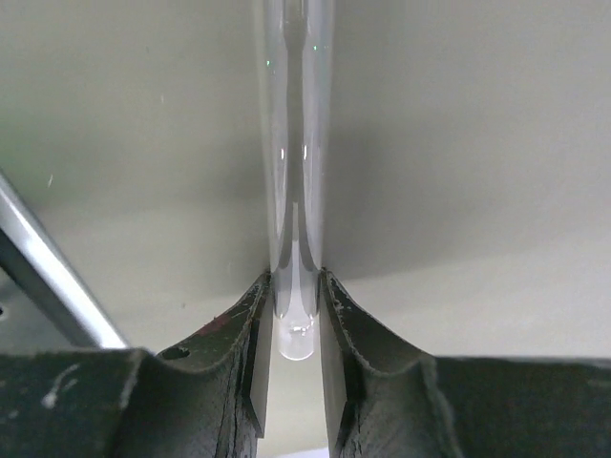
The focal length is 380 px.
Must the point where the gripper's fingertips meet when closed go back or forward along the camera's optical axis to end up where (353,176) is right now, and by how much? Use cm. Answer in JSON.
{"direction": "back", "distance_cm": 2.4}

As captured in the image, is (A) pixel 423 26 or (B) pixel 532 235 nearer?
(A) pixel 423 26

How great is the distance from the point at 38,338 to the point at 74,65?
0.107m

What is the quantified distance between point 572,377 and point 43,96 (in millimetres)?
124

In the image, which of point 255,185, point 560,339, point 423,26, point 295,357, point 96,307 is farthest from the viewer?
point 560,339

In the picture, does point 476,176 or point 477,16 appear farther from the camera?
point 476,176

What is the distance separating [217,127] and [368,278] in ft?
0.281

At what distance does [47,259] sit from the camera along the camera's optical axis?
13.1cm

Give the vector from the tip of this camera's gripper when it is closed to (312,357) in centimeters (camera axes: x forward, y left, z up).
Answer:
(3.8, -0.7, -4.3)

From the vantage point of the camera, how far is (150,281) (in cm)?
14.4

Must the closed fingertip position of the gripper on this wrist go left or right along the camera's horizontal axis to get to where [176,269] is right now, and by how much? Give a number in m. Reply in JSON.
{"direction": "left", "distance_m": 0.045}

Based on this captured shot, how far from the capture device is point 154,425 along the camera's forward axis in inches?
1.31

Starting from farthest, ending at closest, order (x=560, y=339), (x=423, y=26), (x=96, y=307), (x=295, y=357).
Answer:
(x=560, y=339) > (x=295, y=357) > (x=96, y=307) > (x=423, y=26)

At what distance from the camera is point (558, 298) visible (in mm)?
180

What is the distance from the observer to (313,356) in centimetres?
18.7

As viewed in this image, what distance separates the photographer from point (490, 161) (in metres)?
0.127

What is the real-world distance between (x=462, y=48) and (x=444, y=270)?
89mm

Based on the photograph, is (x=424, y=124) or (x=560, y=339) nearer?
(x=424, y=124)

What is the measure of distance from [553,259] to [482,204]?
0.174ft

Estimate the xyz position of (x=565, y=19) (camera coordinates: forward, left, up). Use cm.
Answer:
(10.1, -7.1, 5.8)

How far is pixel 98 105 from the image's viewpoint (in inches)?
3.99

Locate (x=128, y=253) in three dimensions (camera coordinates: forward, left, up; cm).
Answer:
(13.4, 6.4, -0.8)

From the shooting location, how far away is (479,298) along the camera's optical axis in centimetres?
17.3

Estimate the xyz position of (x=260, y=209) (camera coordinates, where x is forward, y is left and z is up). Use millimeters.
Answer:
(129, 16, 8)

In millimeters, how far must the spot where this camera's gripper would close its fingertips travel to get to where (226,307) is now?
33

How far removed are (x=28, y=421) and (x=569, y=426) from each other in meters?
0.044

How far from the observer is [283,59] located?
100 millimetres
